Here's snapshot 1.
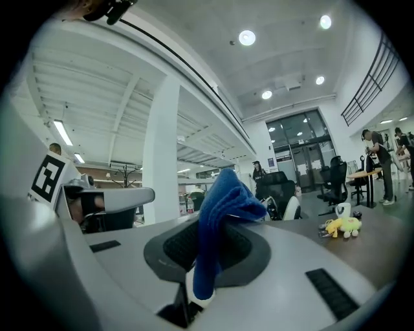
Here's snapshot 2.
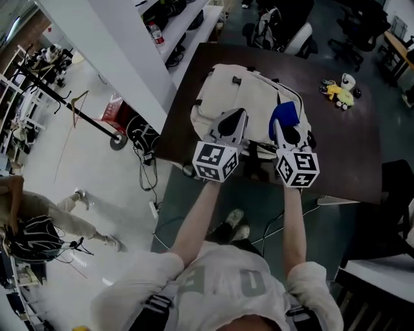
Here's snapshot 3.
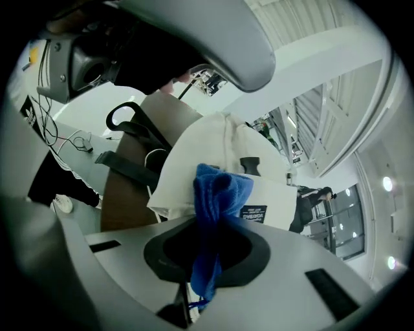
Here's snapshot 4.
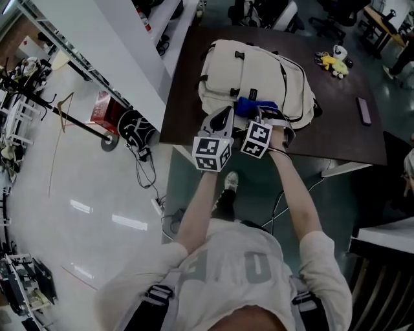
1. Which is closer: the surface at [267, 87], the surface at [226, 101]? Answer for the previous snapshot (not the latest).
the surface at [267, 87]
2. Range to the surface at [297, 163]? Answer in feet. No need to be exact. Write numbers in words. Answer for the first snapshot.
fourteen feet
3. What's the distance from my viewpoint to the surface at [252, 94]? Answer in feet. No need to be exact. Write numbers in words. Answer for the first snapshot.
fifteen feet
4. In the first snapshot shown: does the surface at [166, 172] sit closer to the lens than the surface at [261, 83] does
yes
